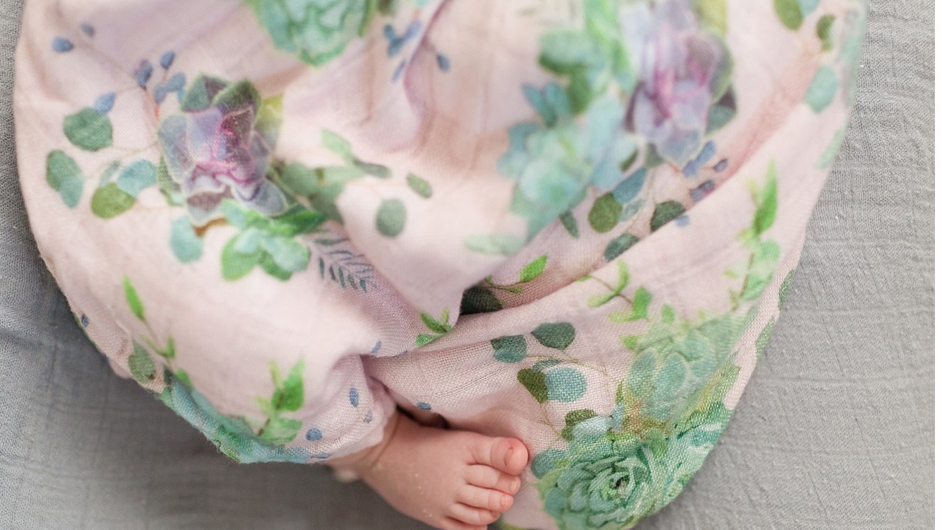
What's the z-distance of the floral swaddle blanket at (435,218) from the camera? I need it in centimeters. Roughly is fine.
That's 38 cm.
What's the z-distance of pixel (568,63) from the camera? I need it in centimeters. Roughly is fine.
That's 35 cm.
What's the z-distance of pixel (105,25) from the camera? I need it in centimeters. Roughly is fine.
That's 39 cm.
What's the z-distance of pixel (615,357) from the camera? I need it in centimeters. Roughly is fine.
That's 42 cm.
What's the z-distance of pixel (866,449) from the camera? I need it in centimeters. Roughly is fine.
That's 46 cm.
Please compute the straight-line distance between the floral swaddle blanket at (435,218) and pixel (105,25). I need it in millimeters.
Roughly 131 mm.
